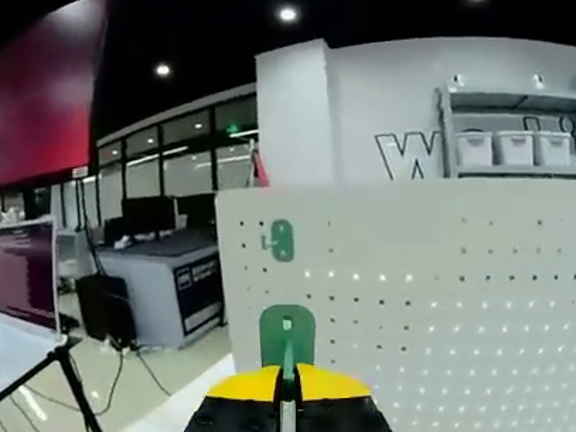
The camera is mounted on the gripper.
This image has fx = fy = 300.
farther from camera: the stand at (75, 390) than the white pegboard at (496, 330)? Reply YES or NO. YES
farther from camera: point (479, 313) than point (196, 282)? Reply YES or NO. NO
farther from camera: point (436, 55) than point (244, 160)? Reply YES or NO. NO
